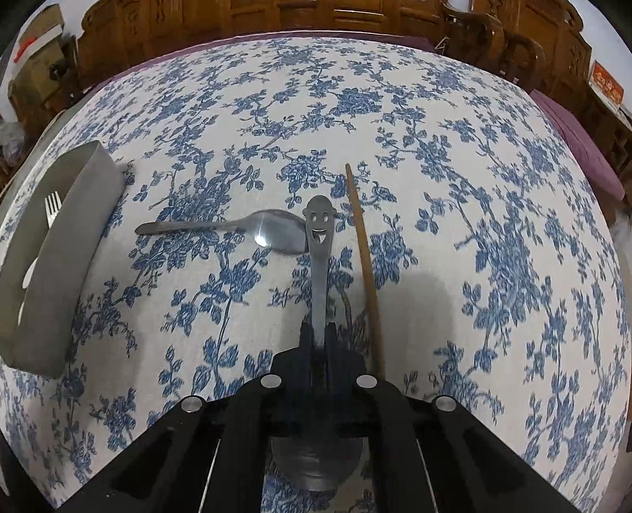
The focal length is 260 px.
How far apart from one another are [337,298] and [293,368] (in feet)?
0.197

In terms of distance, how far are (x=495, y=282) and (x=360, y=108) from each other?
7.81 inches

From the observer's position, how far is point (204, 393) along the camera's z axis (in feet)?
0.378

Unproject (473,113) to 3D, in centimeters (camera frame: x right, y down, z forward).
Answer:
(19.2, -18.0, 23.2)

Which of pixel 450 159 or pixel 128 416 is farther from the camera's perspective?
pixel 450 159

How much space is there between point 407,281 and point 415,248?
2.3 cm

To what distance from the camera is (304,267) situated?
0.147 m

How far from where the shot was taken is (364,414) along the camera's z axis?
64 millimetres

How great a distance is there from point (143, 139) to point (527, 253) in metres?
0.395

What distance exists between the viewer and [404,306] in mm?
135

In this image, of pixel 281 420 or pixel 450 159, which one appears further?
pixel 450 159

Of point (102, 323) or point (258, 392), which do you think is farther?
point (102, 323)

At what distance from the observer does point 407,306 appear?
0.135 metres

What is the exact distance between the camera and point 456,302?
134 millimetres

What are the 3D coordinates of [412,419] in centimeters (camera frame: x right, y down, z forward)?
(2.7, 4.4, 5.6)

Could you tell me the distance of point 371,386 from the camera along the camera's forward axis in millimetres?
73

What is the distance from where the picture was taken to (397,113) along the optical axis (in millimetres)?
218

